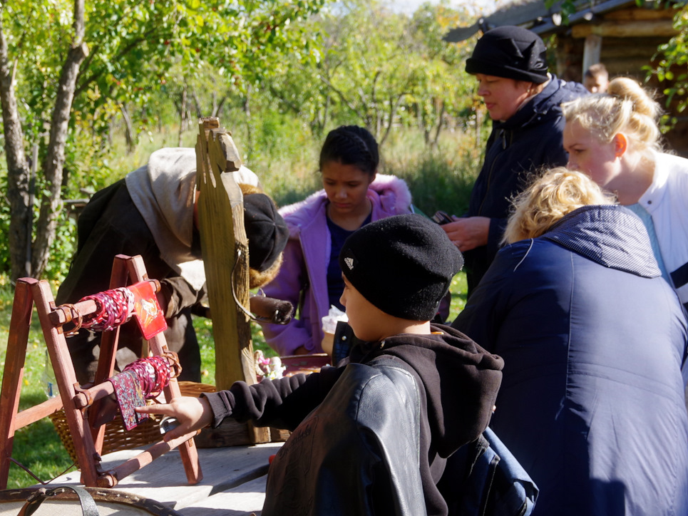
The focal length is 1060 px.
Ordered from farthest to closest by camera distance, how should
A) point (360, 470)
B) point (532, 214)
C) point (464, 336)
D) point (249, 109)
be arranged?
point (249, 109) → point (532, 214) → point (464, 336) → point (360, 470)

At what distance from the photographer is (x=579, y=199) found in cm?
276

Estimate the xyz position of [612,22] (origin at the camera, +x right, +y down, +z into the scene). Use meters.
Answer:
(3.25, -2.87, 13.34)

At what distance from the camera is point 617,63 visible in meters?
14.2

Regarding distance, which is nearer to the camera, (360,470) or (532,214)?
(360,470)

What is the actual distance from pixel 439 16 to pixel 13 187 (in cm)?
2219

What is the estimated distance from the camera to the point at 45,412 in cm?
298

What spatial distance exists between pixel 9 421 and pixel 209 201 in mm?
984

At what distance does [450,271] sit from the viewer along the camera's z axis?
7.24 ft

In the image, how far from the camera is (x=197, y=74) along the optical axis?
1188 centimetres

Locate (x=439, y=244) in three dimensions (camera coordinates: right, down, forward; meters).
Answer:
(0.19, -0.03, 2.19)

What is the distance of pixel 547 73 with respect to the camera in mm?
3994

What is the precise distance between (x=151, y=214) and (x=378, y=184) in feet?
3.31

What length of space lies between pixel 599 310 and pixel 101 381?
151 cm

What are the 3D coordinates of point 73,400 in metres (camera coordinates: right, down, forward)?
(-0.72, 0.38, 2.75)

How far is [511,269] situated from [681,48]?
6.13 meters

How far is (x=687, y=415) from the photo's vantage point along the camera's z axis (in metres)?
2.92

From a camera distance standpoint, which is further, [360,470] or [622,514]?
[622,514]

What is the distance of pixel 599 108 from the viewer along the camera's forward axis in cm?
316

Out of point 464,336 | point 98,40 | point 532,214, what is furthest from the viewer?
point 98,40

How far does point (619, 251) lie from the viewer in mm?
2600

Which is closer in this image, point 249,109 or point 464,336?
point 464,336

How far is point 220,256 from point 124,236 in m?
0.44
